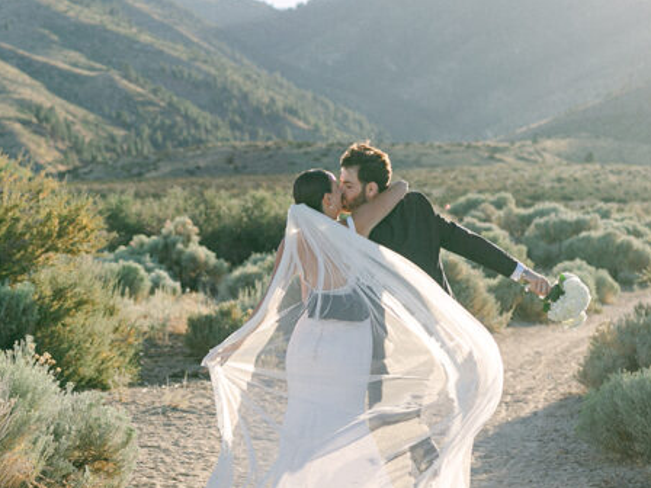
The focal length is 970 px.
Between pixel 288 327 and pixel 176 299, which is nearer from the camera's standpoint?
pixel 288 327

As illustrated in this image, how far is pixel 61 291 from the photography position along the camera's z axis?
392 inches

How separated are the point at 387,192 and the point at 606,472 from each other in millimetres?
3418

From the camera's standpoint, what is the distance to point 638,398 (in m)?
7.77

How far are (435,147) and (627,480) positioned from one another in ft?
217

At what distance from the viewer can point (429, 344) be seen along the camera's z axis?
4.81 metres

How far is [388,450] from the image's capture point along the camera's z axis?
4.79m

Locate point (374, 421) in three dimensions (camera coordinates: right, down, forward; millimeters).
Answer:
(235, 879, 4807)

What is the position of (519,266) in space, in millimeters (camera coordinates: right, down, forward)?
(1054, 125, 5414)

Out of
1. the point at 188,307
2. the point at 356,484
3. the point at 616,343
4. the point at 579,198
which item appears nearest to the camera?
the point at 356,484

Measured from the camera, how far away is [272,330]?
5.05 metres

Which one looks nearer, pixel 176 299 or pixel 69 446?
pixel 69 446

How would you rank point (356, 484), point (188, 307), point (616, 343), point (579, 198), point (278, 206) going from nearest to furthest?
1. point (356, 484)
2. point (616, 343)
3. point (188, 307)
4. point (278, 206)
5. point (579, 198)

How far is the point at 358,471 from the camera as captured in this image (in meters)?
4.70

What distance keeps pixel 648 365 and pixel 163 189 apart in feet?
129

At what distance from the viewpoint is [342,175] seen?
17.7ft

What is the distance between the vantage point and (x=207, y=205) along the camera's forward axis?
25.3 meters

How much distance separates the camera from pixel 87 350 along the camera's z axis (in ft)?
31.2

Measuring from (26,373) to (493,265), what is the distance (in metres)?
2.91

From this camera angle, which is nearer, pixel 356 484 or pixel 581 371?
pixel 356 484

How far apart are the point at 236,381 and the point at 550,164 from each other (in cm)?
6776

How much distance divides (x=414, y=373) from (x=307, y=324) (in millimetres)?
592

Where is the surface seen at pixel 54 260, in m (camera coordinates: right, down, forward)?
(-3.24, 0.20, 11.41)
